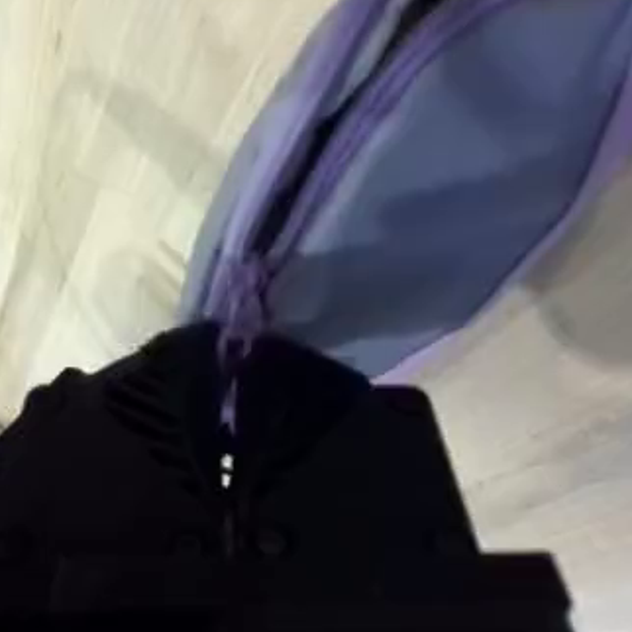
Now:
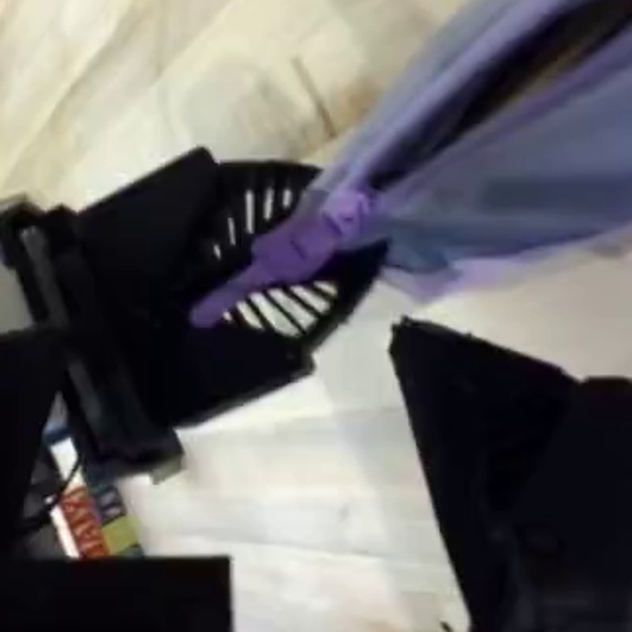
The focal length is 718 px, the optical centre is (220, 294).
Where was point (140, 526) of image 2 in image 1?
out of view
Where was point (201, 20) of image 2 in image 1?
[79, 229]
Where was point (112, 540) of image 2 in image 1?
out of view
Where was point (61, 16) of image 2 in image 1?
out of view
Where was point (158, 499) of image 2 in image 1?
out of view
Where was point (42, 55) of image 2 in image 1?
out of view
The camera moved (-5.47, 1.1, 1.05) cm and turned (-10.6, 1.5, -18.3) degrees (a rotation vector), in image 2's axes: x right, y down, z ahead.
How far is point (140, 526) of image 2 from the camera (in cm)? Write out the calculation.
Same point in image 1: out of view, so can't triangulate
Depth ≈ 70.5 cm
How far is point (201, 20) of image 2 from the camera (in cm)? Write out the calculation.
Same point in image 1: (79, 229)
Lens distortion: small
Corrected for the turn = (79, 229) rotated by (10.6, -1.5, 18.3) degrees = (104, 46)
Shift in x = 104 − 201 = -97 px
Pixels from centre = 104 − 220 = -116 px
Depth = (focal length × move right − pixels from centre × move ahead) ÷ shift = (718 × (-5.47) − (-116) × 1.05) ÷ (-97) = (-3927.46 − (-121.8)) ÷ (-97) = -3805.66 ÷ (-97) = 39.2 cm
